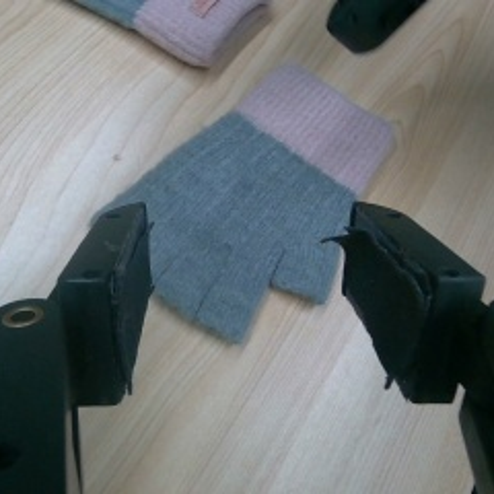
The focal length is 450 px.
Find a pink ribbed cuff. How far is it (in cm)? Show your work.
Position in the image: (340, 138)
Edges: (262, 85), (379, 162)
Size in pixels = sqrt((379 - 262)^2 + (162 - 85)^2) = 140 px
Real size ≈ 8.3 cm
Depth = focal length * real size / size in pixels = 450 * 8.3 / 140 = 26.7 cm
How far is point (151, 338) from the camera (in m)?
0.207
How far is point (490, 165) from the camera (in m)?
0.276
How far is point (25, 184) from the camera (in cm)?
22.4
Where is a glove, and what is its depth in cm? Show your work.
Position in the image: (250, 194)
Edges: (209, 128), (330, 282)
Size in pixels = sqrt((330 - 209)^2 + (282 - 128)^2) = 196 px
Real size ≈ 10.5 cm
Depth = focal length * real size / size in pixels = 450 * 10.5 / 196 = 24.1 cm
